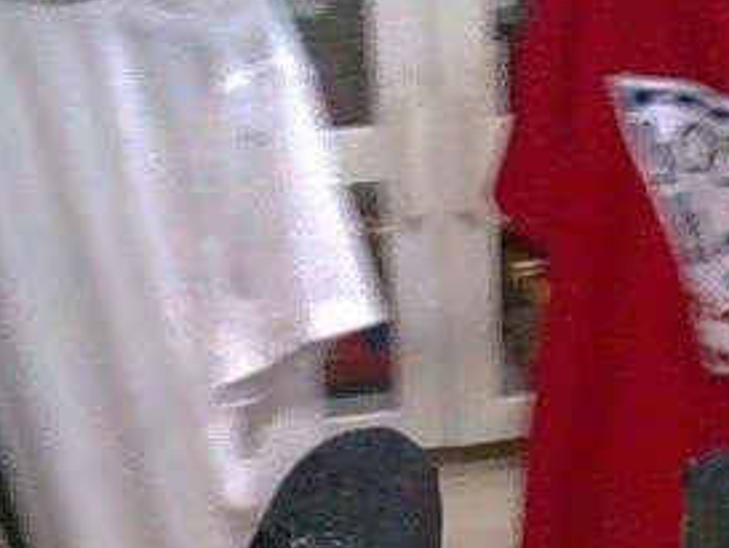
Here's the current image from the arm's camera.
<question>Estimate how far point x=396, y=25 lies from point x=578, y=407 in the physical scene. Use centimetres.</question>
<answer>45.3 centimeters</answer>
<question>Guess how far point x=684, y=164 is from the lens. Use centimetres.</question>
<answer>73.0 centimeters</answer>
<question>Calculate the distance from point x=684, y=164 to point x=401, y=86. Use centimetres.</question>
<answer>45.1 centimeters</answer>
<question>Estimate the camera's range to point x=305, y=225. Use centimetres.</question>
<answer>55.4 centimeters</answer>
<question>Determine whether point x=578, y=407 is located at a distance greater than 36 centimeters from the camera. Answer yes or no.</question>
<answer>Yes</answer>
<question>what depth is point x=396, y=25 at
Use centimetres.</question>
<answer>110.4 centimeters</answer>
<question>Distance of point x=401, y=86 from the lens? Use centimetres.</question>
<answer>112.8 centimeters</answer>
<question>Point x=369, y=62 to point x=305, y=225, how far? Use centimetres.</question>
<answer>59.4 centimeters</answer>
